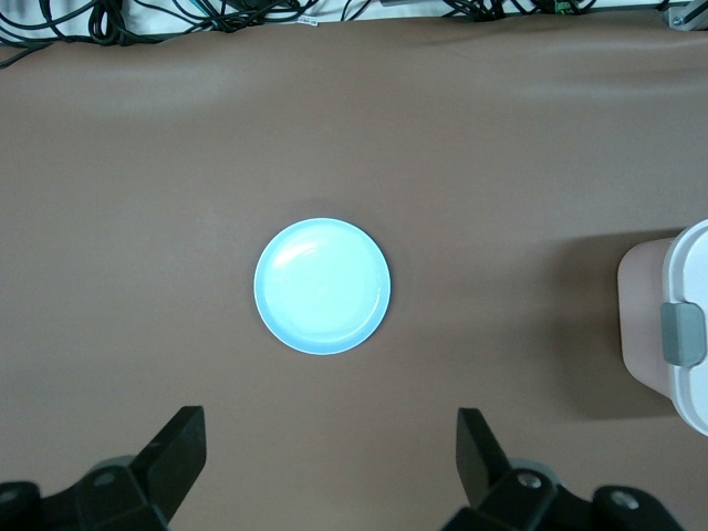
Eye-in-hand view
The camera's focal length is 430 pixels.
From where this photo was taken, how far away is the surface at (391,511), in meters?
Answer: 0.600
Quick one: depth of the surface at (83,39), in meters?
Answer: 0.596
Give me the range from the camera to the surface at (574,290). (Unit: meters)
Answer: 0.589
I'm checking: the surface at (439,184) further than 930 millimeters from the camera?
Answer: Nope.
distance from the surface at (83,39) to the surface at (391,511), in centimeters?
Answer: 79.2
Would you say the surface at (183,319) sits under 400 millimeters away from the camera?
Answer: Nope.
